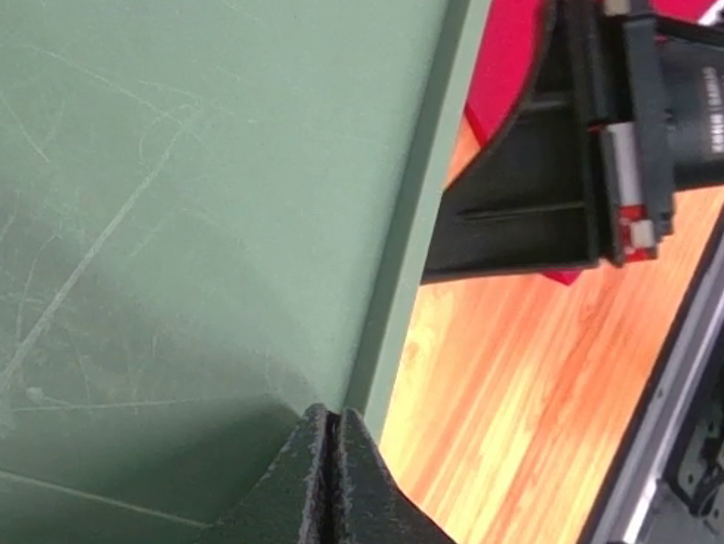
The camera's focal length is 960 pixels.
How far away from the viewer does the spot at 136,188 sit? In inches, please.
That's 5.6 in.
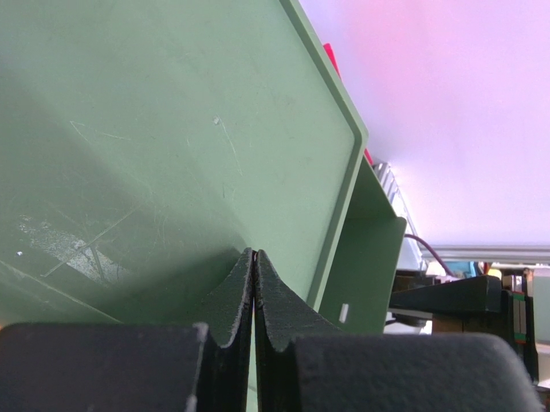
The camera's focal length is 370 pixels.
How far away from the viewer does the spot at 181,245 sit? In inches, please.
That's 4.9 in.
